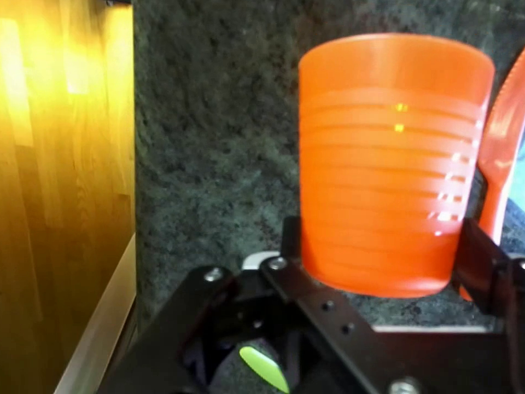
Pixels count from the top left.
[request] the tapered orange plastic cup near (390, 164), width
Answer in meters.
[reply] 0.063
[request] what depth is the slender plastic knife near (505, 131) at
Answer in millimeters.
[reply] 222
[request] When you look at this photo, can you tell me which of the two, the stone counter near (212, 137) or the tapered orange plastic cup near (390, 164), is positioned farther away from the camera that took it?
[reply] stone counter
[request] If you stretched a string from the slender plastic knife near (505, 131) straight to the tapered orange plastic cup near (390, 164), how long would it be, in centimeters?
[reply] 13.0
